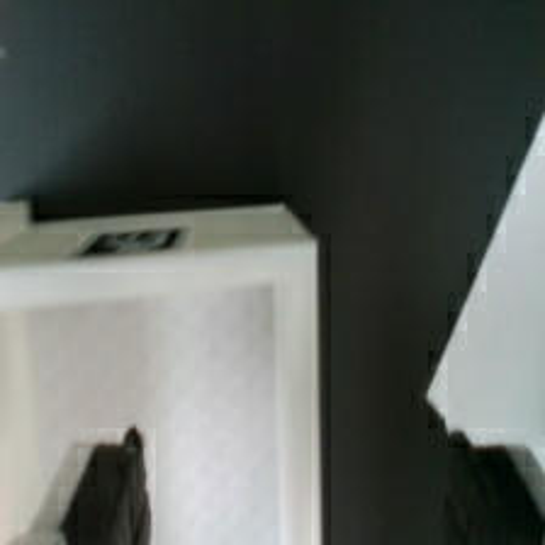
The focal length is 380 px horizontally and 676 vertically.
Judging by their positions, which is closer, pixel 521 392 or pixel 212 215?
pixel 212 215

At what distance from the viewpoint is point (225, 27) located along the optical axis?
0.12 meters

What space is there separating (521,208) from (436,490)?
0.216 feet

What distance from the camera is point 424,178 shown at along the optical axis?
0.13m

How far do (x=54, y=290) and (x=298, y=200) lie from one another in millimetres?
72

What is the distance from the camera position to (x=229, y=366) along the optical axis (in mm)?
127

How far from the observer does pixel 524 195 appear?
0.14 meters

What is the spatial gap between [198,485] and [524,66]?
0.14 m

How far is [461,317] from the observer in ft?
0.46

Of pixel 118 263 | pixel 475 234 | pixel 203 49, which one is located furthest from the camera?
pixel 475 234

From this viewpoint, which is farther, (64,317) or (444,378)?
(444,378)

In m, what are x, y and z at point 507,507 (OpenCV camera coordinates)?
(0.042, 0.024, 0.070)

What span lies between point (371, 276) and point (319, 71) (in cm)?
4.2

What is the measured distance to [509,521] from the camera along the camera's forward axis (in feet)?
0.23

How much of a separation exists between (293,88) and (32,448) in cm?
10.1

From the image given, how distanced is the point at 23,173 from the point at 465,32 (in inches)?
5.51

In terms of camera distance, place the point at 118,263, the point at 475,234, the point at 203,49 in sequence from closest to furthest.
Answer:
the point at 118,263 < the point at 203,49 < the point at 475,234

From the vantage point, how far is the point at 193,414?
127 mm

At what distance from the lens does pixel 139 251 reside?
0.09m

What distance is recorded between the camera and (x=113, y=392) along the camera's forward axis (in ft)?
0.40

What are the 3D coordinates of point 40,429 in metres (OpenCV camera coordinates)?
(-0.073, 0.028, 0.120)

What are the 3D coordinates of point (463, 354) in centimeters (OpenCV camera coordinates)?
(6.8, 1.8, 14.1)

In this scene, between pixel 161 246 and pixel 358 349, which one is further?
pixel 358 349
